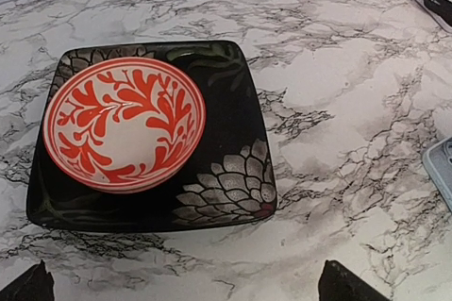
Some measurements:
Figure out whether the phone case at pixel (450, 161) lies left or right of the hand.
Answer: right
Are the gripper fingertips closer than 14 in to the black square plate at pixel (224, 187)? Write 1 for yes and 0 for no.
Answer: 1
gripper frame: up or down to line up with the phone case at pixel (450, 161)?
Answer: down
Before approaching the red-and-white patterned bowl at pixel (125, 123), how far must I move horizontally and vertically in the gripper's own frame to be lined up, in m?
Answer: 0.050 m to the left, 0.026 m down
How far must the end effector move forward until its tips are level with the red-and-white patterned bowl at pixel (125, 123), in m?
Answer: 0.178 m
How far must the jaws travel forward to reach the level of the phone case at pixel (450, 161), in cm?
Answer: 15.8 cm
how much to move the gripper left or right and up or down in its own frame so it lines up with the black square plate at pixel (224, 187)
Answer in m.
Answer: 0.031 m to the right, 0.062 m down
